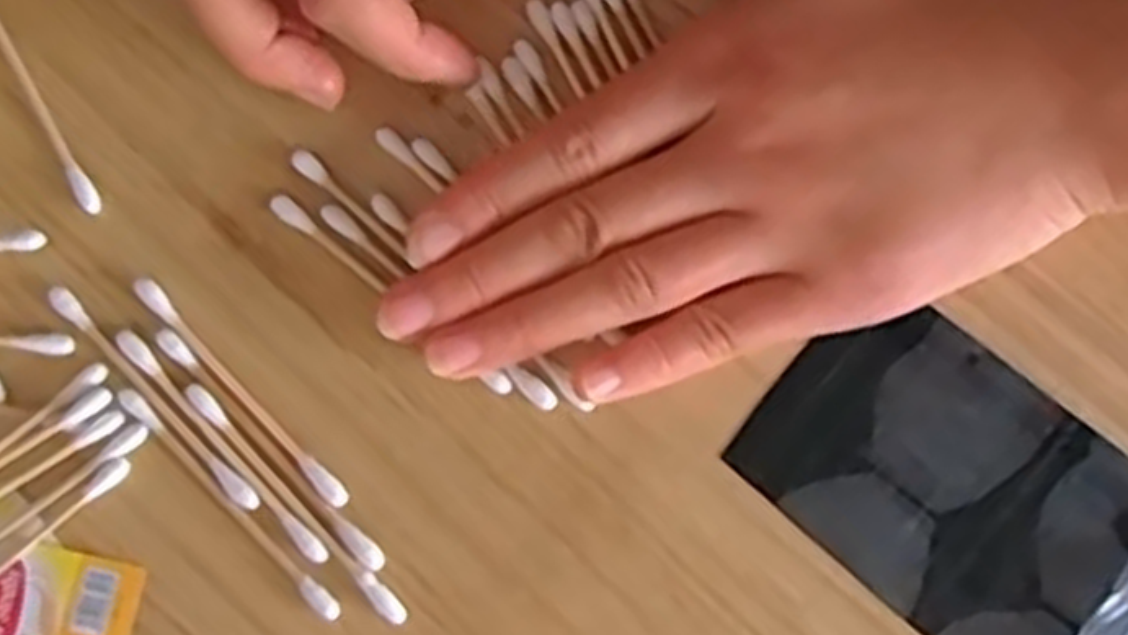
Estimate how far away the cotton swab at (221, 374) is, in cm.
29.0
